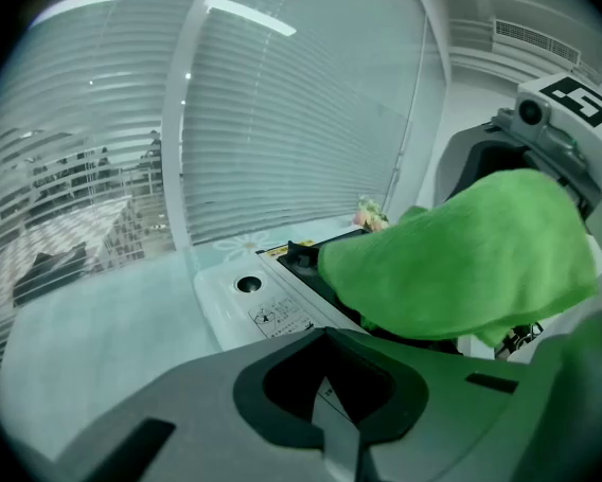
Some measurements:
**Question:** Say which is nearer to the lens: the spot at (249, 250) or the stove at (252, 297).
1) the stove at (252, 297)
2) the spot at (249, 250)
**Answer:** 1) the stove at (252, 297)

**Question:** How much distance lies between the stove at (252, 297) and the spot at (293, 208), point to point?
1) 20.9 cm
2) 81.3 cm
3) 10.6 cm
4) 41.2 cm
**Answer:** 4) 41.2 cm

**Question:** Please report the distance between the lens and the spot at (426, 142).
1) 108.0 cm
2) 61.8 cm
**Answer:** 1) 108.0 cm

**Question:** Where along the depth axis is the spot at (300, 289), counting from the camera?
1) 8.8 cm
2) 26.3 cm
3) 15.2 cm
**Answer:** 3) 15.2 cm

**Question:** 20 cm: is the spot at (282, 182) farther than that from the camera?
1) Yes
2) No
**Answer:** 1) Yes

